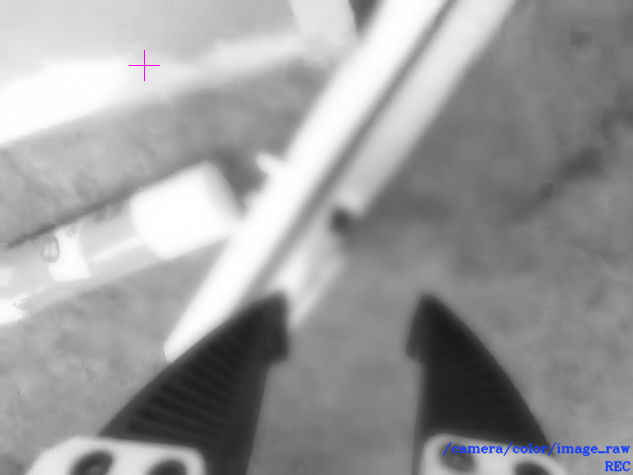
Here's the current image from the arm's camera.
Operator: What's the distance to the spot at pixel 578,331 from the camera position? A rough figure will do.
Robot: ~15 centimeters
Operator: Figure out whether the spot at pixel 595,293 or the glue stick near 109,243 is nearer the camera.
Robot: the glue stick near 109,243
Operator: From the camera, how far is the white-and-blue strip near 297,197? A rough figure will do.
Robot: ~12 centimeters
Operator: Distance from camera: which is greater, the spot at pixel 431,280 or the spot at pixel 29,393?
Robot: the spot at pixel 29,393
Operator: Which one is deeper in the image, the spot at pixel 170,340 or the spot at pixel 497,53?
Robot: the spot at pixel 170,340
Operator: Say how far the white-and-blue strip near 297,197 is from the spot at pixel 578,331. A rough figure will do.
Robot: ~10 centimeters
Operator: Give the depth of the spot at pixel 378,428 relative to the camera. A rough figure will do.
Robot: ~17 centimeters
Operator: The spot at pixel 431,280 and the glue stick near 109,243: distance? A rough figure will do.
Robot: ~10 centimeters
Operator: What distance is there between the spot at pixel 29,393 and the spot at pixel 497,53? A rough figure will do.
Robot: ~20 centimeters
